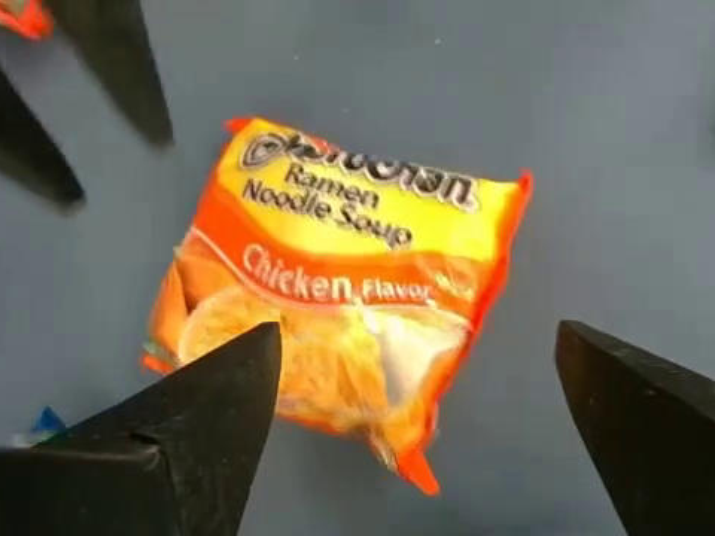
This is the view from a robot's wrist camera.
> fingertips—the orange packet seen at (343, 283) distance in m?
0.062 metres
